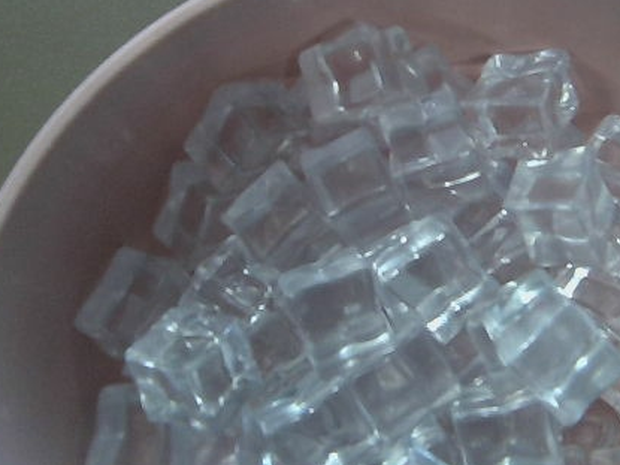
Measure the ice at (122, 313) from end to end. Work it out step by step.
Real span ≈ 2.6 cm
Edge pixels: (102, 346), (158, 258)
Span in pixels = √((158 − 102)² + (346 − 258)²) = 104 px
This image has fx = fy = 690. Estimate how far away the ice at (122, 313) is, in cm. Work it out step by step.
Distance = focal length × real span / span in pixels = 690 × 2.6 / 104 = 17.2 cm
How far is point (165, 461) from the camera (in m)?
0.178
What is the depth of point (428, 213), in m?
0.182
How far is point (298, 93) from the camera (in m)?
0.182
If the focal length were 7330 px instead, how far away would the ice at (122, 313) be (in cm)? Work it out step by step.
Distance = focal length × real span / span in pixels = 7330 × 2.6 / 104 = 183.2 cm
